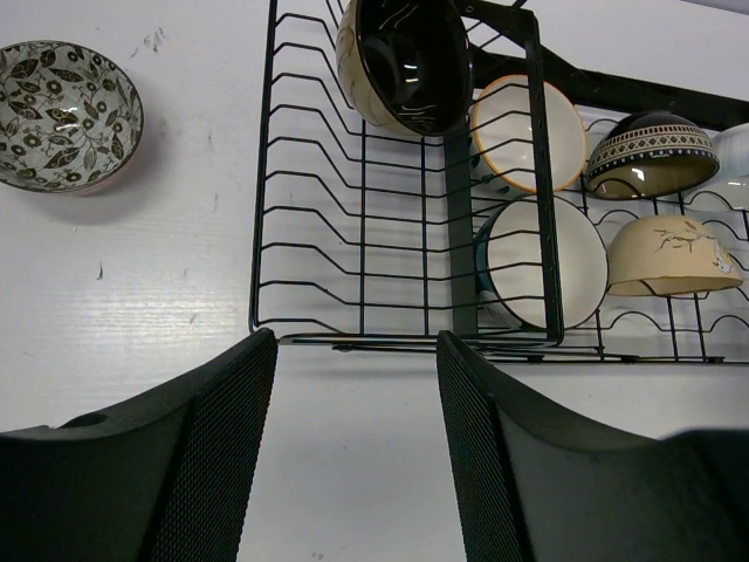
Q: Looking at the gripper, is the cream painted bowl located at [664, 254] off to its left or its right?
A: right
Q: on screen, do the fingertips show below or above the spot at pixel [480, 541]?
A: above
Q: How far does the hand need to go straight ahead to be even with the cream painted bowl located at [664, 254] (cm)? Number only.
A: 18.3
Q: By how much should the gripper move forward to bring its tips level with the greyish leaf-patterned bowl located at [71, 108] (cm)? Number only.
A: 25.7
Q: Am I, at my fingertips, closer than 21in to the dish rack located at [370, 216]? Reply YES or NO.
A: YES
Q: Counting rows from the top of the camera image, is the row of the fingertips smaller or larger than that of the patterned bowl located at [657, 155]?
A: larger
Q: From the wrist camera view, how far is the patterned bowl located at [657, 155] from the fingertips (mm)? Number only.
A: 371
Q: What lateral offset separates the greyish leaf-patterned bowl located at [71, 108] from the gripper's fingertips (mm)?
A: left by 240
